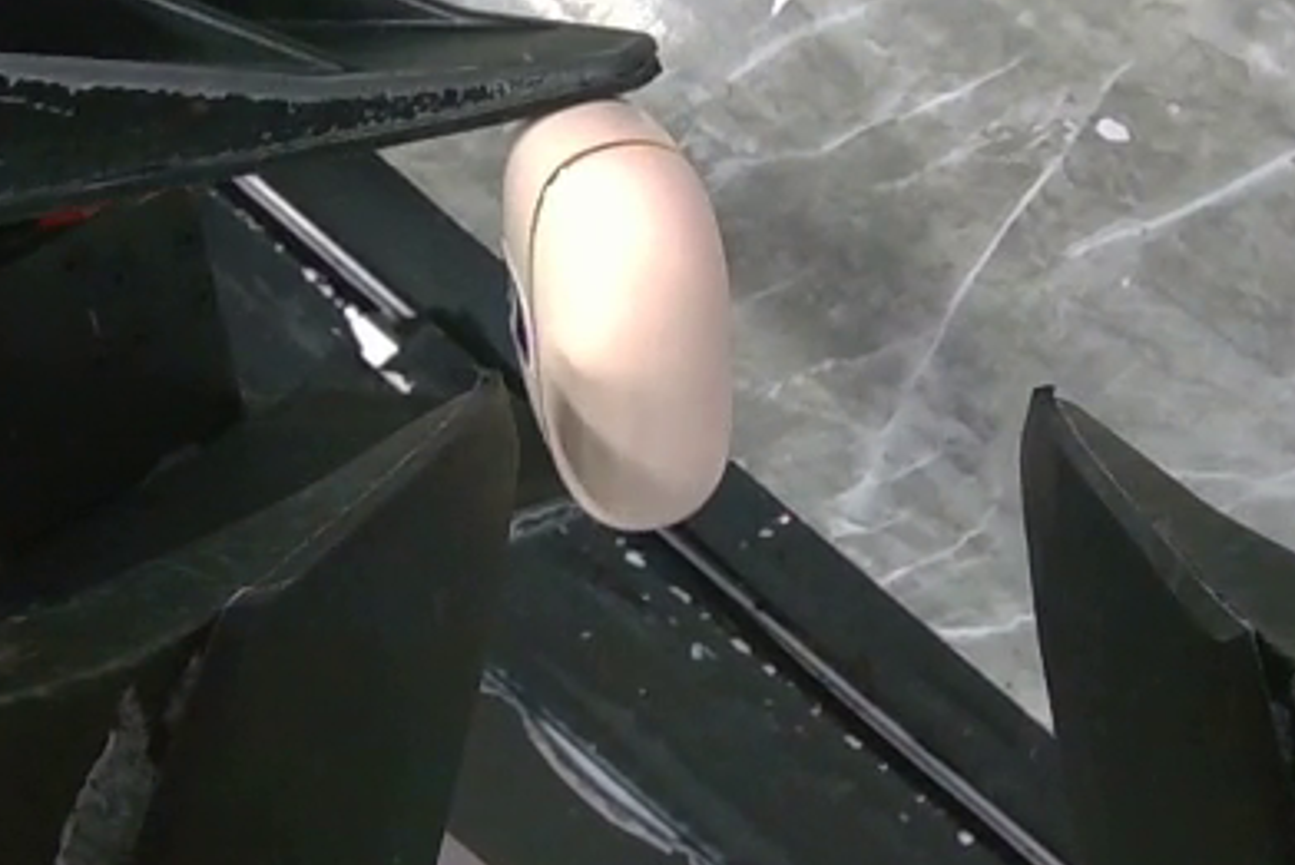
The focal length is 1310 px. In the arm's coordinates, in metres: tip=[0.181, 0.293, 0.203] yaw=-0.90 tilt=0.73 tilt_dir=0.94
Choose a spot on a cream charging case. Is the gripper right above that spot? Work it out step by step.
Cream charging case: pixel (607, 220)
Spot straight below the gripper: (972, 210)
Offset right in the image ≈ -0.017 m
Offset up in the image ≈ 0.024 m
Image right, in the arm's axes = (cos(yaw), sin(yaw)) = (cos(-0.90), sin(-0.90)) = (0.622, -0.783)
Image up, in the arm's axes = (-sin(yaw), cos(yaw)) = (0.783, 0.622)
Move = offset right × image right + offset up × image up = -0.017 × (0.622, -0.783) + 0.024 × (0.783, 0.622) = (0.008, 0.028) m
Goal = tip + move = (0.181, 0.293) + (0.008, 0.028) = (0.189, 0.321) m
Length of the move = √(0.008² + 0.028²) = 0.029 m
Lined up (within 0.02 m)? 0.029 ≥ 0.02, so no
